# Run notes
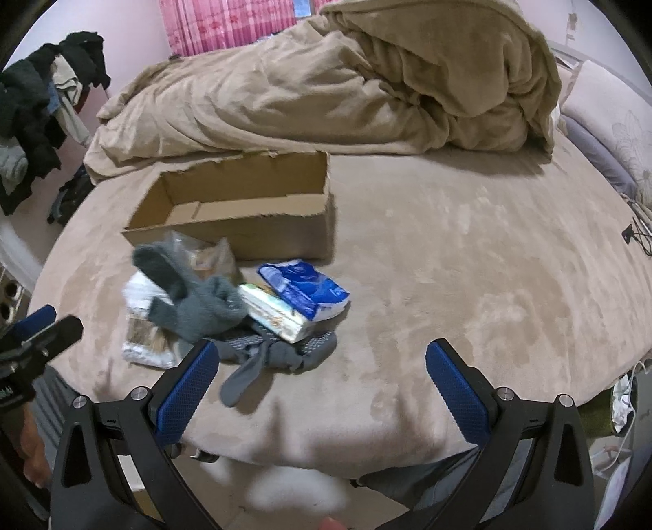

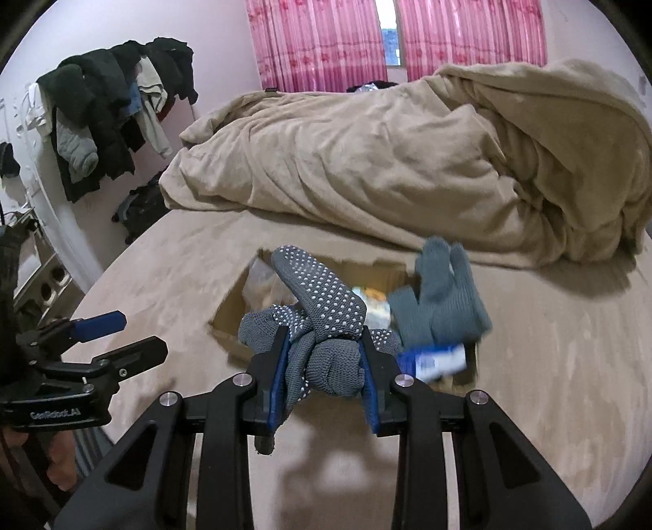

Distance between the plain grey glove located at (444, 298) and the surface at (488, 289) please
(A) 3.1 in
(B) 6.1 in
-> (B)
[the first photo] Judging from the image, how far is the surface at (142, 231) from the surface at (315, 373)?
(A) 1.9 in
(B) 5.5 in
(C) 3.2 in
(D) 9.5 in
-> (D)
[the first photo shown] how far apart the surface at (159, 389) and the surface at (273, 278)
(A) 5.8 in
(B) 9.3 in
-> (A)
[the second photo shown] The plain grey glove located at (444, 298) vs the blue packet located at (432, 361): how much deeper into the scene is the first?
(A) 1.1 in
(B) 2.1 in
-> (B)
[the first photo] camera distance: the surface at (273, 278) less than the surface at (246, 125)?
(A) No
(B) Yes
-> (B)
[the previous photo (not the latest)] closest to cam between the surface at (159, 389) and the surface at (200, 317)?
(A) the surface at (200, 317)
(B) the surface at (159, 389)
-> (B)
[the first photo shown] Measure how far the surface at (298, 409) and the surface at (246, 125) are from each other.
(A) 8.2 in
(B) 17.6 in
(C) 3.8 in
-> (B)
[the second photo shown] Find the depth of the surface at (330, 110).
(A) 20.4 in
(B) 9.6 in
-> (A)
